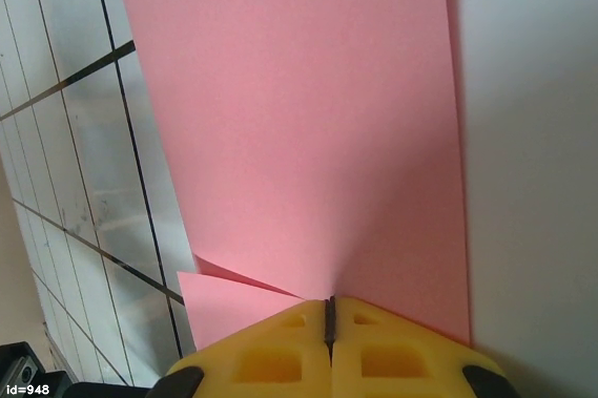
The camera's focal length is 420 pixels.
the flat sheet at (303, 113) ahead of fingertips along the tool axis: 17 mm
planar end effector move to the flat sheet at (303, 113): left: 6 mm, up: 43 mm
